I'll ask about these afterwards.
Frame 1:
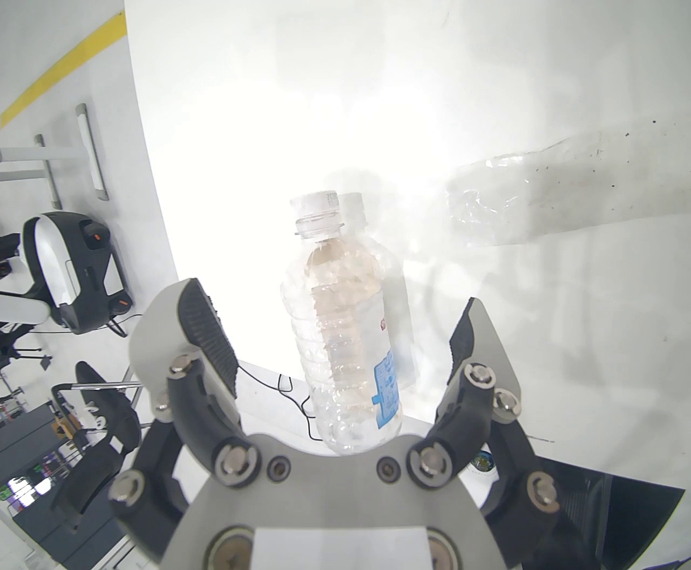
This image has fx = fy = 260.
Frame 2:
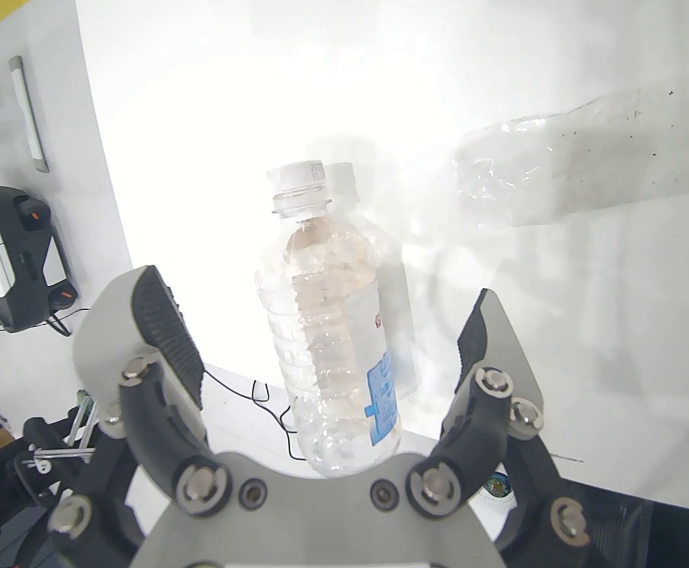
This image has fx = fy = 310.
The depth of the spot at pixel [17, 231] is 3.9 ft.
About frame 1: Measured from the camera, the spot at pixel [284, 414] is 4.3 ft away.
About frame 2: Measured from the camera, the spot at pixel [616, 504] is 1.8 ft away.
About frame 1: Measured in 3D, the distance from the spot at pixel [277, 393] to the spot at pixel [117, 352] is 4.9 ft.
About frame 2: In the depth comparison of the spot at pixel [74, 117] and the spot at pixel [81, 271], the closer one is the spot at pixel [74, 117].
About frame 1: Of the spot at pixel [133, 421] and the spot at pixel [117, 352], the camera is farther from the spot at pixel [117, 352].
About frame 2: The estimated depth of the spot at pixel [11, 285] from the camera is 3.9 ft.
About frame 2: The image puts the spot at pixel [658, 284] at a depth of 0.5 ft.
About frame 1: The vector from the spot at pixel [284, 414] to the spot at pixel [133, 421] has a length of 2.4 ft.
